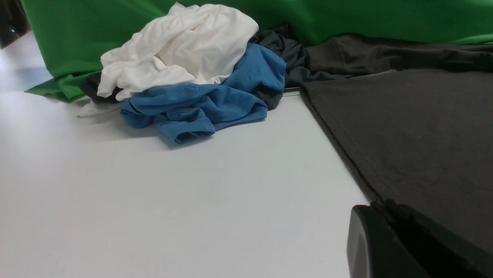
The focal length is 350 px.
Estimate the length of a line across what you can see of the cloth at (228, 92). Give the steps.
Real size ~ 21.0 cm
Endpoints: (156, 125), (285, 68)
Size in pixels = sqrt((285 - 156)**2 + (125 - 68)**2) = 141 px
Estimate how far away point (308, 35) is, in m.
0.62
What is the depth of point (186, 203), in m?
0.35
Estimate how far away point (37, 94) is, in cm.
61.6
